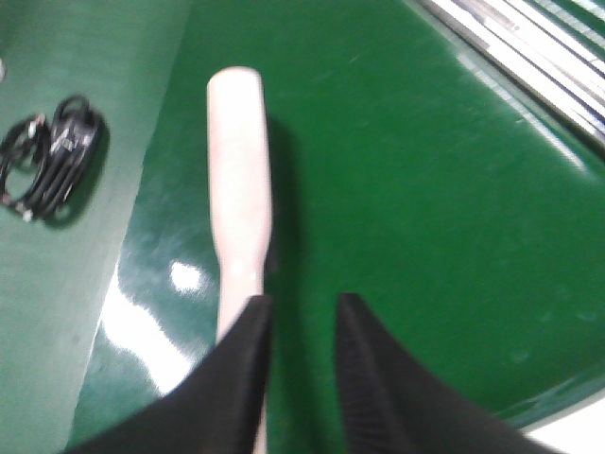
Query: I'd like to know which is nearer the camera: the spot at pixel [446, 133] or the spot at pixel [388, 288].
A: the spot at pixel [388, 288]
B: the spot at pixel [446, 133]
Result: A
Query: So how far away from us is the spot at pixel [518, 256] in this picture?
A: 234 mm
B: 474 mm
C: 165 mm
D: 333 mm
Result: D
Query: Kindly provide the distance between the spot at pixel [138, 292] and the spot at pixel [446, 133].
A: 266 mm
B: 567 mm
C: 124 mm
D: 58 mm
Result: A
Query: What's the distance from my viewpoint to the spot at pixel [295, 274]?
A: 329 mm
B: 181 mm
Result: A
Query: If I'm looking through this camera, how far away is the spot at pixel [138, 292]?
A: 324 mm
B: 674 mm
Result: A
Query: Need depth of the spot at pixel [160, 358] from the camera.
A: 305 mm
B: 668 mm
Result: A
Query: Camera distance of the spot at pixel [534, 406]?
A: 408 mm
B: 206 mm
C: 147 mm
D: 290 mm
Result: D
